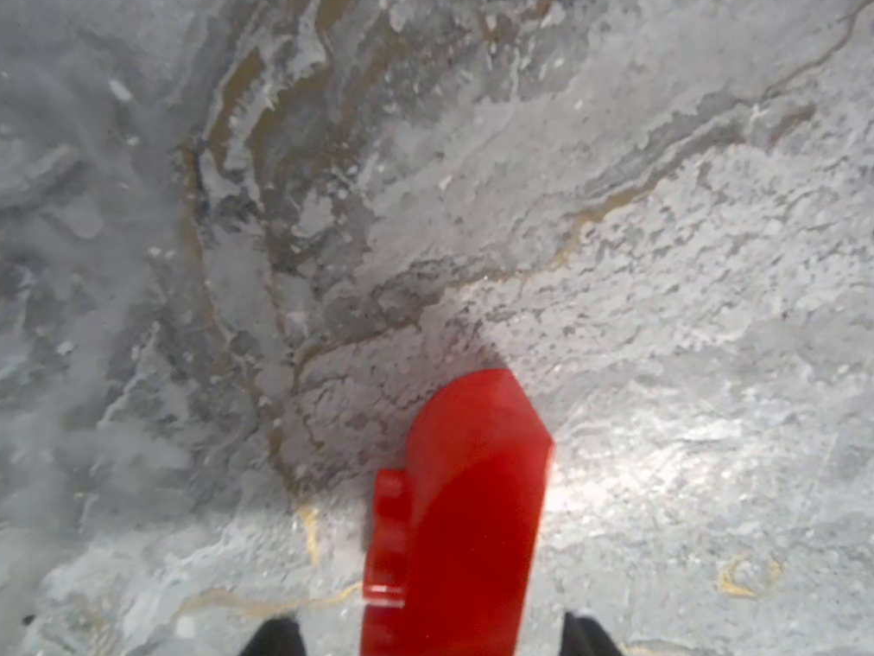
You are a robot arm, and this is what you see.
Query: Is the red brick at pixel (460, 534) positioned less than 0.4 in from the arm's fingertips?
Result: No
